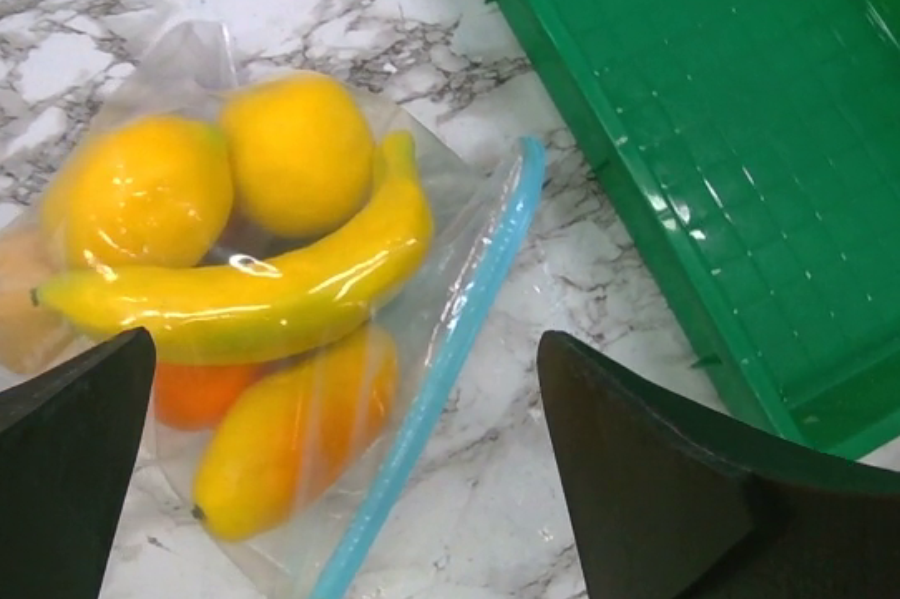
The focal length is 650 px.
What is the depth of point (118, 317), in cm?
23.4
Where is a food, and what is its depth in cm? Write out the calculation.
Location: (293, 432)
Edges: (203, 522), (390, 336)
Size in the image = sqrt((390 - 203)^2 + (522 - 336)^2) = 264 px
Real size ≈ 11.5 cm
Distance = focal length * real size / size in the image = 650 * 11.5 / 264 = 28.3 cm
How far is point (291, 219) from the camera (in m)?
0.291
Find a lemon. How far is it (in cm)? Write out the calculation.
Location: (141, 194)
Edges: (47, 190), (231, 190)
Size in the image = 231 - 47 = 184 px
Real size ≈ 7.1 cm
Distance = focal length * real size / size in the image = 650 * 7.1 / 184 = 25.1 cm
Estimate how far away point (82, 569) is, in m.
0.112
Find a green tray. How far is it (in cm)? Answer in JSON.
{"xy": [698, 4], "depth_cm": 41.2}
